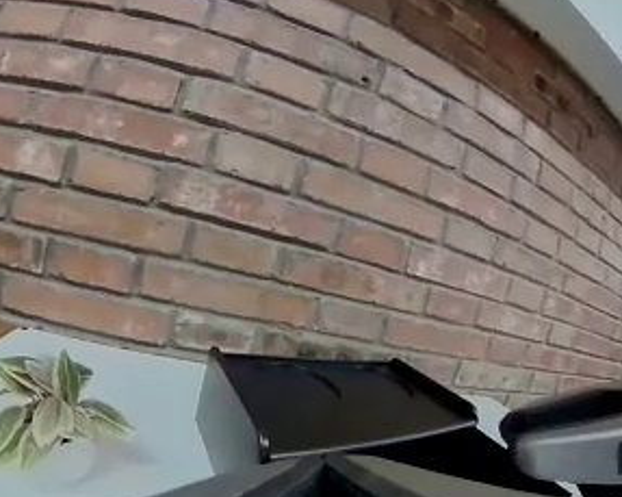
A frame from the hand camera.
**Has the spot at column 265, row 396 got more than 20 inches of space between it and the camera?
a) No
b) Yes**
a

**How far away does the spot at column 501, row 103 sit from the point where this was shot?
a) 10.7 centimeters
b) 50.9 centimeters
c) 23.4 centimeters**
b

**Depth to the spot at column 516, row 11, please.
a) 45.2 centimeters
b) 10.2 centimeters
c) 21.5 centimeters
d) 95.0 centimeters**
a

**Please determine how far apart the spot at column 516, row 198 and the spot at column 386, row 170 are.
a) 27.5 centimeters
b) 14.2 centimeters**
a

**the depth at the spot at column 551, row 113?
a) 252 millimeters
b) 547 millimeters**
b

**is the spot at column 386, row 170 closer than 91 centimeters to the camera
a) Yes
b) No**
a

